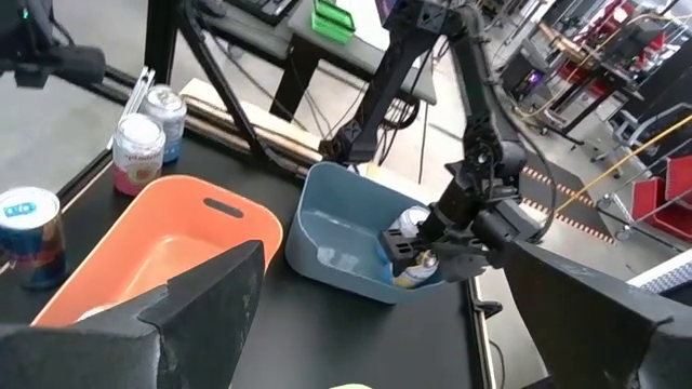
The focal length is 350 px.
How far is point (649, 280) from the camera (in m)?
1.931
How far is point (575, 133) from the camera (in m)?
4.484
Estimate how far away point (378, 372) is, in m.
0.552
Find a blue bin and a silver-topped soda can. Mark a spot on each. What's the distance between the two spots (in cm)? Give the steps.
Blue bin: at (349, 209), depth ≈ 69.5 cm
Silver-topped soda can: at (164, 107), depth ≈ 53.5 cm
Offset in the image plane ≈ 32.5 cm
Depth offset = 69.5 - 53.5 = 16.0 cm
Total distance = sqrt(offset in the image plane^2 + depth offset^2) = sqrt(32.5^2 + 16.0^2) = 36.2 cm
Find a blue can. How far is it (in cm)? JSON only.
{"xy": [32, 236], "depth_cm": 35.1}
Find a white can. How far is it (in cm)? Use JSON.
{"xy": [141, 136], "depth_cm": 48.2}
